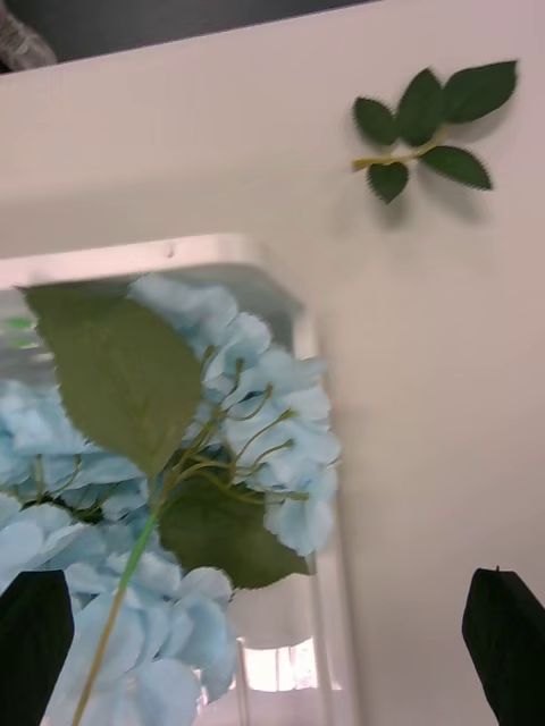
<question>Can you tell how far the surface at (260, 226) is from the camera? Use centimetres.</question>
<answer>32.5</answer>
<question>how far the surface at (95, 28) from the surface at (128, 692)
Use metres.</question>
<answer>1.471</answer>
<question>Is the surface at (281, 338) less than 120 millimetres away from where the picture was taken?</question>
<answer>nope</answer>
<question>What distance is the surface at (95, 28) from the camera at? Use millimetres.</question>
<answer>1162</answer>
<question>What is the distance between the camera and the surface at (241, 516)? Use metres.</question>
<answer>0.251</answer>
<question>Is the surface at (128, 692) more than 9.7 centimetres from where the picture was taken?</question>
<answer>yep</answer>
